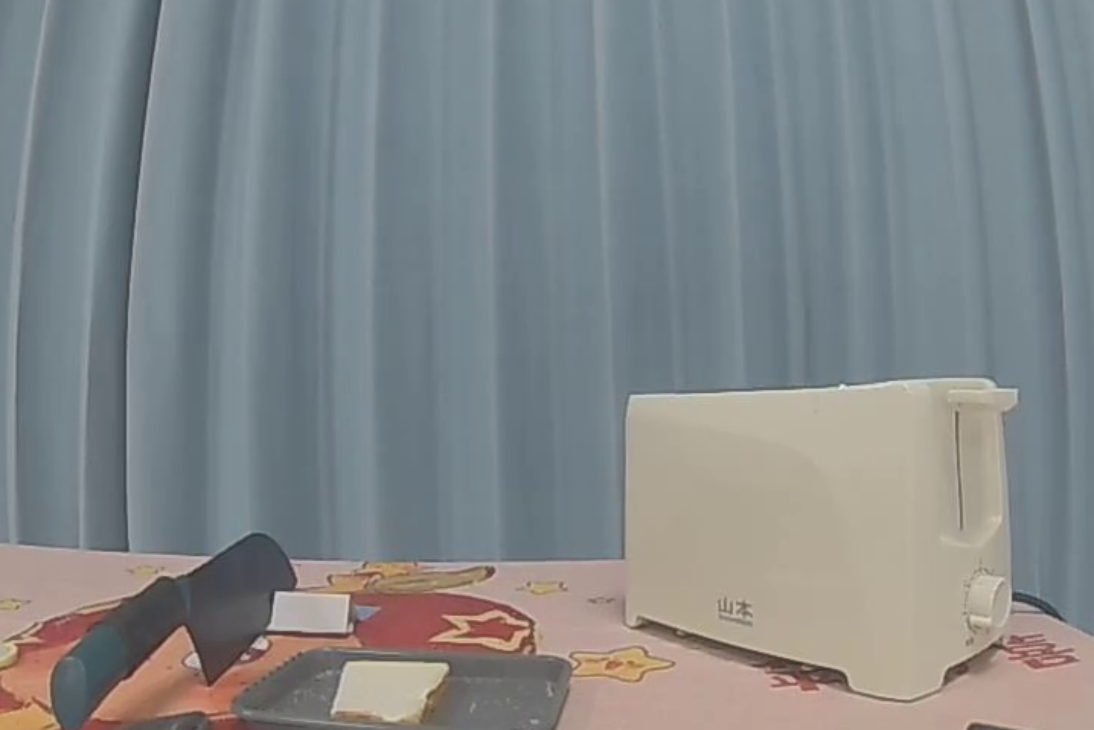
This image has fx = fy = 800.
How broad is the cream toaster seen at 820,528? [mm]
~149 millimeters.
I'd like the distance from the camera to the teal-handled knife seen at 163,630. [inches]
~14.0 inches.
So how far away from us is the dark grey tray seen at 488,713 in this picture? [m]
~0.364 meters.
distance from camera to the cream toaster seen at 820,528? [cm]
~40.2 centimeters.
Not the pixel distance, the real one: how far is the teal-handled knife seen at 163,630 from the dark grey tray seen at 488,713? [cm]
~16.7 centimeters.
